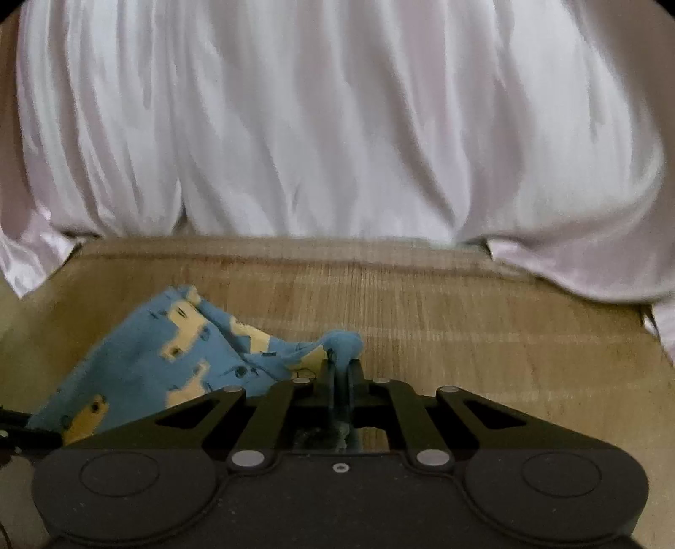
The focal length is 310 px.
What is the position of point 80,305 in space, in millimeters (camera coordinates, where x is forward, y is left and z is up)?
(280, 314, -17)

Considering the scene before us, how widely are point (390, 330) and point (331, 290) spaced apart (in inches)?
2.88

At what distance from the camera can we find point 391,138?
0.308 m

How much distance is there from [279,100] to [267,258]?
17.6cm

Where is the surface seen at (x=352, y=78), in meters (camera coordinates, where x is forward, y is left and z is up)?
(0.266, -0.010, 0.215)

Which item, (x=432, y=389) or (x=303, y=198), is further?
(x=303, y=198)

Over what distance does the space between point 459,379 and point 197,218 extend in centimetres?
36.7

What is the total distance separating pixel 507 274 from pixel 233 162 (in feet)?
1.134

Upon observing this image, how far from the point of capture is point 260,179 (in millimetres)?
344

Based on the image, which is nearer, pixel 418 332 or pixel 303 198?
pixel 418 332

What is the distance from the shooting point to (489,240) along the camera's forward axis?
0.351 metres

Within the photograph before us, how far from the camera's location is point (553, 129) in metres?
0.233

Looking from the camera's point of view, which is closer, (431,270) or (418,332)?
(418,332)

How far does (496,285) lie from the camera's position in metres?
0.318

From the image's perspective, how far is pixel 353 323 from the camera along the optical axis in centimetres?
27.7

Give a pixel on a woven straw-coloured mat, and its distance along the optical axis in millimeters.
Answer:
[464,321], 280 millimeters

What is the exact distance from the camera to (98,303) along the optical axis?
0.284m

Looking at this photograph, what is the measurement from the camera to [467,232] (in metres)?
0.355
